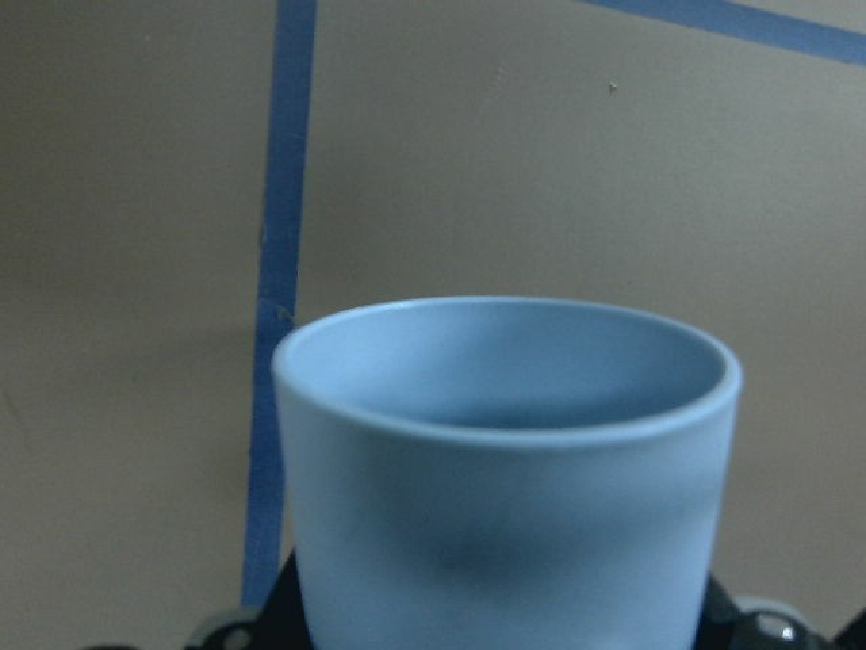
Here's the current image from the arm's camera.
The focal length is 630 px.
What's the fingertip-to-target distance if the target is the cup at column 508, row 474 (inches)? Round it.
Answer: 3 in
